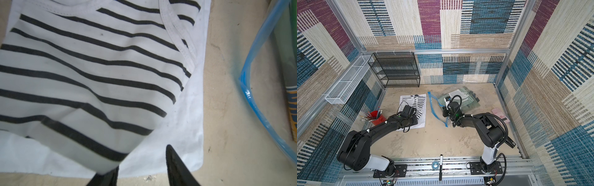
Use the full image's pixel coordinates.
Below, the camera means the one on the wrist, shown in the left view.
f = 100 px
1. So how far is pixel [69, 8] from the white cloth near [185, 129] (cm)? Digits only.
19.3
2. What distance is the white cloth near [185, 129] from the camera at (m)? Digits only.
0.137
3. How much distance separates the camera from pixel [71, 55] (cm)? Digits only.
10.7
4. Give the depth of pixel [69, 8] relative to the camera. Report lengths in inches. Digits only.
4.6
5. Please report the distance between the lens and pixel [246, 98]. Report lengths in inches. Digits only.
6.3
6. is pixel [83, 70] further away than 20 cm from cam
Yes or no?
No.
